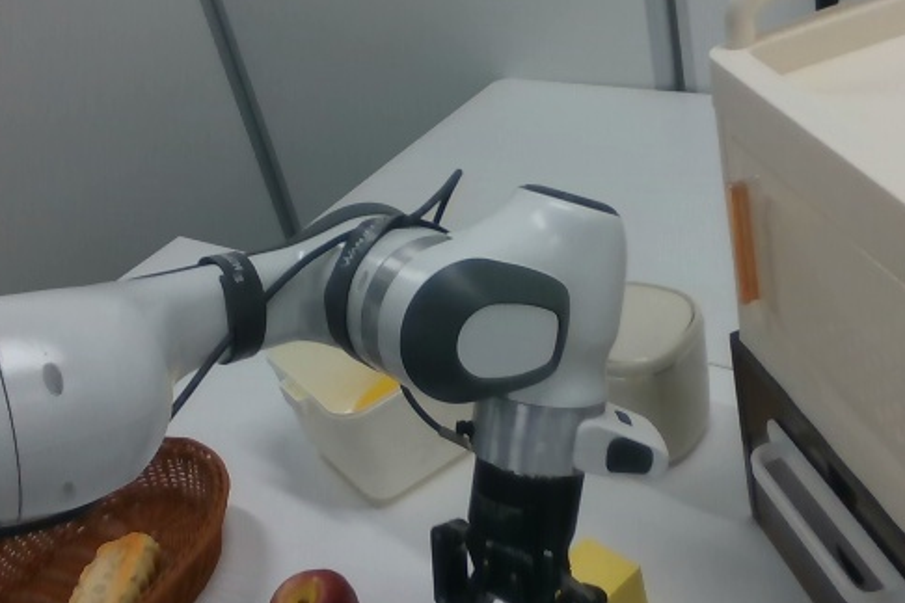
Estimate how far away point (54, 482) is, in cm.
51.5
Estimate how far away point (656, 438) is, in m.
0.737
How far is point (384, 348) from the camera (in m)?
0.654
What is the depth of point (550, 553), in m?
0.741
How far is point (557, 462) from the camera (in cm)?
71.7
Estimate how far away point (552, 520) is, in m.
0.734
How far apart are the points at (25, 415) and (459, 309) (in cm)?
23.7
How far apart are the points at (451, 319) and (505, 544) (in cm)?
18.6
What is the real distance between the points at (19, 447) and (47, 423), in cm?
2.1
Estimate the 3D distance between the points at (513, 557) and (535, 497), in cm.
6.1
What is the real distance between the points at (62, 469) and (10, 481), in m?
0.022
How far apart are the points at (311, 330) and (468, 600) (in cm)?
22.4
